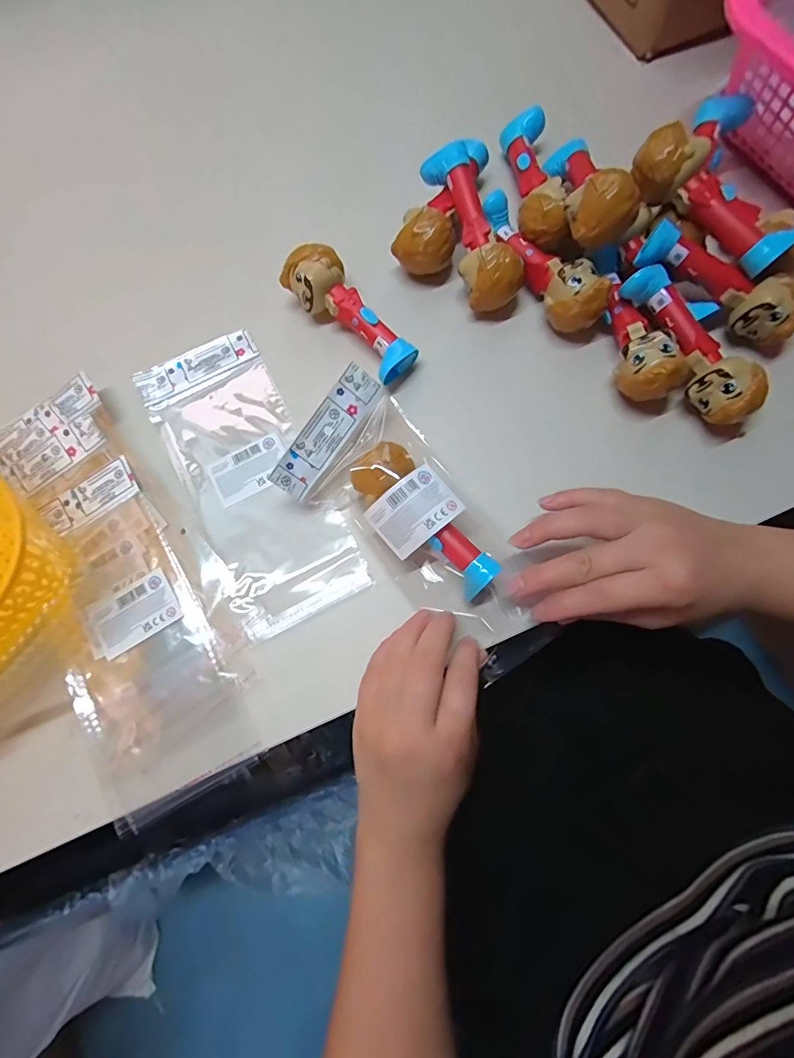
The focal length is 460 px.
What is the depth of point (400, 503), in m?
0.292
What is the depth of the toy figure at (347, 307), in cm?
35.6
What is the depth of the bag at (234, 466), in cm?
35.0
